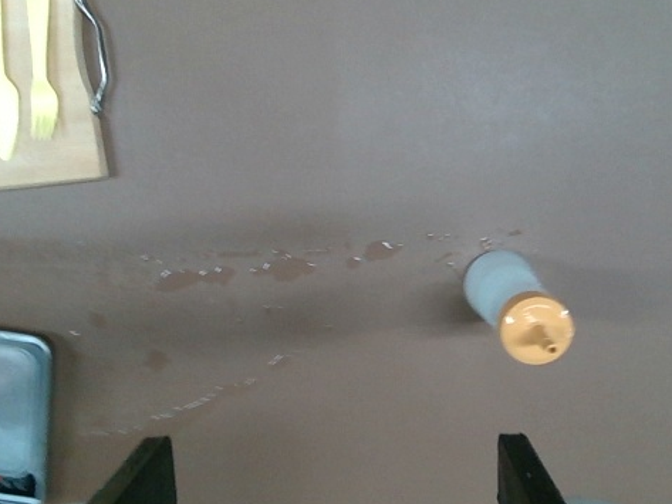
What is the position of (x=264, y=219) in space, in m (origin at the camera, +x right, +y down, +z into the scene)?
(-0.072, -0.034, 0.570)

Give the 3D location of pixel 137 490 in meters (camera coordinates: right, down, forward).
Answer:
(-0.045, 0.055, 0.129)

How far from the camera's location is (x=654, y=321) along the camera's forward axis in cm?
54.8

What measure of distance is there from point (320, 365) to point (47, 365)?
284mm

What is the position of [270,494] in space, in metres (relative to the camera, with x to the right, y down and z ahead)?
(-0.072, 0.272, 0.624)

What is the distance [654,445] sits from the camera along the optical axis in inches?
22.47

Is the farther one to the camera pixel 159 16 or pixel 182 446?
pixel 182 446

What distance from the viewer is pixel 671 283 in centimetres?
53.9

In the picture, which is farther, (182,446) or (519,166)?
(182,446)

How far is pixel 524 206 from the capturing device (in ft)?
1.775

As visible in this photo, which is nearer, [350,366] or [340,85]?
[340,85]

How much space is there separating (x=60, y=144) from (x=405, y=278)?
1.214ft

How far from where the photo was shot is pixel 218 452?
0.620 metres

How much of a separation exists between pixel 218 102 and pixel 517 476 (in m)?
0.499

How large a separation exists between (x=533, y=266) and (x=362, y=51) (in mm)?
274

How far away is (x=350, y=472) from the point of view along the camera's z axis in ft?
1.999

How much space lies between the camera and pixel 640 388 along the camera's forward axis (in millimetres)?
562

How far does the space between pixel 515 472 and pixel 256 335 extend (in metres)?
0.481

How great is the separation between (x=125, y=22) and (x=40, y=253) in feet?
0.840

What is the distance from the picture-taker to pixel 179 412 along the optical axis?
616 mm

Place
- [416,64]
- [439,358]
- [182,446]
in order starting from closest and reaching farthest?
[416,64] < [439,358] < [182,446]

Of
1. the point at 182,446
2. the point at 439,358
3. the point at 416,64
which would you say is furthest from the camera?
the point at 182,446

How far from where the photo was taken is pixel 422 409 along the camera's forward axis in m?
0.589
